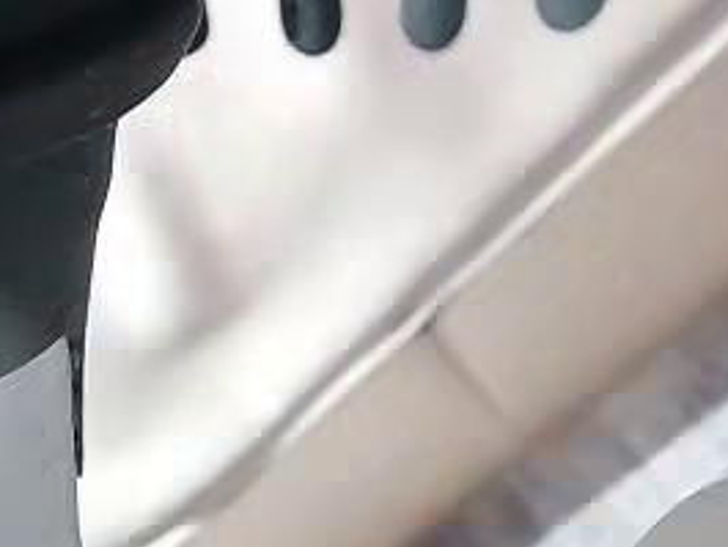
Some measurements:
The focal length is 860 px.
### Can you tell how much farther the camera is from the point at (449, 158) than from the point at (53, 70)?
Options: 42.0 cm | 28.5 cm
28.5 cm

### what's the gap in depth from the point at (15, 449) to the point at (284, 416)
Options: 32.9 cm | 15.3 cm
32.9 cm

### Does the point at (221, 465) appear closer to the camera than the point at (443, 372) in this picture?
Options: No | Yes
No

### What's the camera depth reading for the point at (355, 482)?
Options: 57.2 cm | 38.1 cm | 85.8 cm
38.1 cm

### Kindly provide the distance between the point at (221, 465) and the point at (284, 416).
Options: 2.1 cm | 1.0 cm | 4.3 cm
4.3 cm

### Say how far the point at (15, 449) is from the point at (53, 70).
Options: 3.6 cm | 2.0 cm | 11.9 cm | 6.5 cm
3.6 cm

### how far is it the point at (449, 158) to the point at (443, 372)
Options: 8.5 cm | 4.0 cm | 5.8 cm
8.5 cm

